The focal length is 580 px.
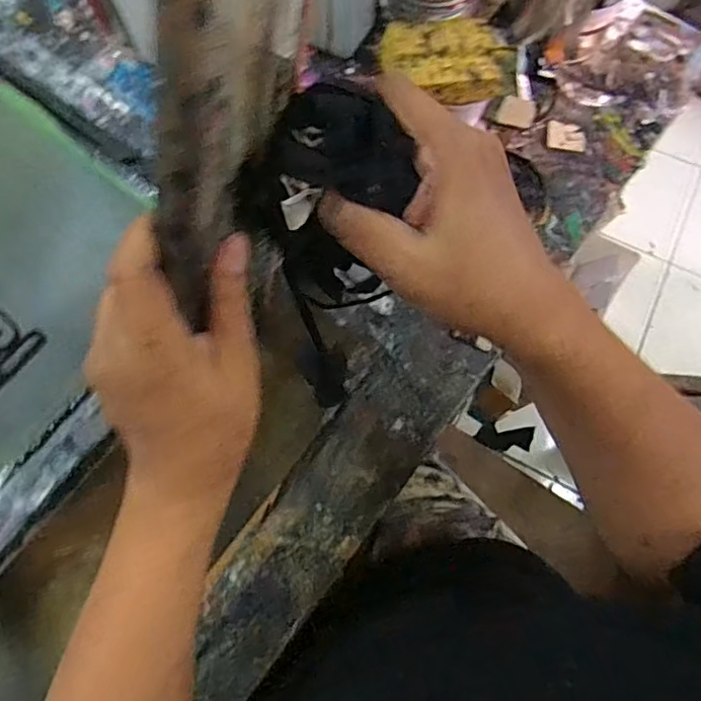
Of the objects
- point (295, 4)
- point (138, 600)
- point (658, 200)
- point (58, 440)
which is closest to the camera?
point (295, 4)

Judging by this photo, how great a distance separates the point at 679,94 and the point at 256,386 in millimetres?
565

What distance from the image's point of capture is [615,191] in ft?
1.845

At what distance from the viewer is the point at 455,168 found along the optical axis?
0.772 feet

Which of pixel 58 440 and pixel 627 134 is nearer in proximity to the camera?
pixel 58 440

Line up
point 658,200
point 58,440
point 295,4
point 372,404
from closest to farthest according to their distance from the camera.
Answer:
1. point 295,4
2. point 58,440
3. point 372,404
4. point 658,200

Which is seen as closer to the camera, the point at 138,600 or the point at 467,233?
the point at 467,233

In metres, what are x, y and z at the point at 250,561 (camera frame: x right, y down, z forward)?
(-0.079, 0.160, 0.471)

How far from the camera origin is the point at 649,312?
1.431m

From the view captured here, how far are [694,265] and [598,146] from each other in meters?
1.143

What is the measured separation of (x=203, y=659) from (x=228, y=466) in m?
0.225

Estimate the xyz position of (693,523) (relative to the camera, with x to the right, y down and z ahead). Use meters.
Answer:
(0.177, 0.087, 0.326)

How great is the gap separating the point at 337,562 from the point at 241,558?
0.245 feet

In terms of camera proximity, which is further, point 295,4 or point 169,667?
point 169,667

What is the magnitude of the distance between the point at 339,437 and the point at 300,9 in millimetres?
348

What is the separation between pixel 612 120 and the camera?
0.581 metres

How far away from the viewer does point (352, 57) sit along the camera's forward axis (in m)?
0.573

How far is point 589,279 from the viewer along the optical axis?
2.162 ft

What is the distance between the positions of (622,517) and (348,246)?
21.3 cm

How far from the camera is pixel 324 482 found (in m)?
0.493

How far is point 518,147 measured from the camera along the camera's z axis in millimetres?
569

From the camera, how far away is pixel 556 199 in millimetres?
561

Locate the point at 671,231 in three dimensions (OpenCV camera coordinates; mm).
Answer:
(834, -319, 1530)
